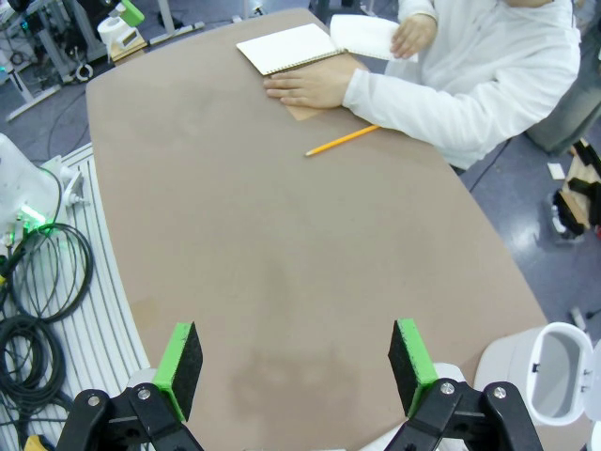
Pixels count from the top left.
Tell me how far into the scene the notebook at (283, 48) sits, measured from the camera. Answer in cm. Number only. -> 68.6
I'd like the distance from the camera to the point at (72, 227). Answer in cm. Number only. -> 63.8
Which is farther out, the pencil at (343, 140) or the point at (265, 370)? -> pencil at (343, 140)
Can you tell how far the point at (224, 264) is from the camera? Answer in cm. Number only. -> 49.5
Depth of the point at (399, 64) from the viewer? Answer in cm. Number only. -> 70.4
